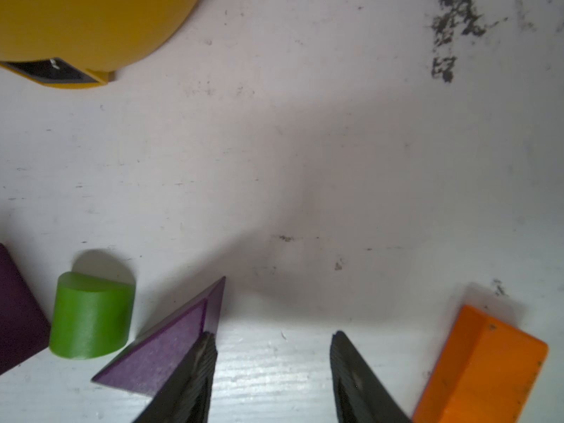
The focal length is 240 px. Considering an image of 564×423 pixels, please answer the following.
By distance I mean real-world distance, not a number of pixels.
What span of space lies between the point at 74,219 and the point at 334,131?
14.0cm

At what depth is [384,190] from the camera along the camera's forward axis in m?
0.120

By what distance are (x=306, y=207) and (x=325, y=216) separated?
0.010 metres

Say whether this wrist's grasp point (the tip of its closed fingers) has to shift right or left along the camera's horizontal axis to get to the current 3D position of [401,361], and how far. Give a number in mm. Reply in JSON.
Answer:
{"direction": "right", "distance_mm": 63}

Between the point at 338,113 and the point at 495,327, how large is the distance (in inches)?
4.51

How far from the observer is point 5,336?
0.328 ft

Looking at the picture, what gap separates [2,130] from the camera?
0.119 m

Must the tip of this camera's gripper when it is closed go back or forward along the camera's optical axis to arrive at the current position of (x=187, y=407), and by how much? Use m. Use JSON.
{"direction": "back", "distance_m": 0.029}

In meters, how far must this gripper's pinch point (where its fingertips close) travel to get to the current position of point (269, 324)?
0.026

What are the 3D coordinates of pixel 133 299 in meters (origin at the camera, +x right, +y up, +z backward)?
(-0.077, -0.043, -0.120)

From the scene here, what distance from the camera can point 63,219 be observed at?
118mm

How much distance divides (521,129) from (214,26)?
15.9 centimetres

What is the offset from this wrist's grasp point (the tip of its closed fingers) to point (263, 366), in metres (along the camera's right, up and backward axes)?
(-0.007, -0.024, -0.026)

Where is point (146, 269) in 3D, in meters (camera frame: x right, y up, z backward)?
(-0.070, -0.028, -0.120)

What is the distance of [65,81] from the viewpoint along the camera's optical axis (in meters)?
0.111

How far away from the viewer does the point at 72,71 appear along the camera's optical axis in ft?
0.348

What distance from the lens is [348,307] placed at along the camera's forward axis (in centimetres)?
12.1

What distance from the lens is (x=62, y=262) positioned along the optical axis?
0.119m

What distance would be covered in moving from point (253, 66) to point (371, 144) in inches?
2.74

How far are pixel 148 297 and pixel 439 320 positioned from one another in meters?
0.147

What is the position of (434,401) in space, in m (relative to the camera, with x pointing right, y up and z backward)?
(0.072, -0.084, -0.115)

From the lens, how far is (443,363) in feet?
0.386
